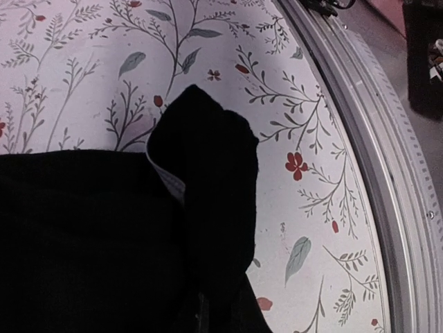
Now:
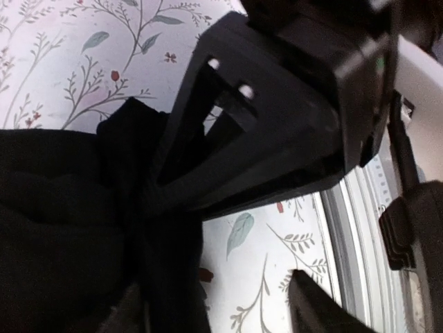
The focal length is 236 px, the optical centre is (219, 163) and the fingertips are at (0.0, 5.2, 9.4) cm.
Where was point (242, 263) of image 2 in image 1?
[300, 289]
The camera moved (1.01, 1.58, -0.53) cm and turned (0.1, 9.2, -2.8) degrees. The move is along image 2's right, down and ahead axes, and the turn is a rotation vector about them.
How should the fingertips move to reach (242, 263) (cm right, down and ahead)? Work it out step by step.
Same point in image 1: (300, 289)
Lens distortion: too large to triangulate
Estimated depth ≈ 12.7 cm
Right of the camera ≈ 1.3 cm
Down from the camera ≈ 5.8 cm
From the fingertips = (right, down, depth) − fingertips = (1.3, 5.8, 12.7) − (0.0, 5.2, 9.4) = (1.3, 0.6, 3.3) cm
Is that point where the fingertips would close? no
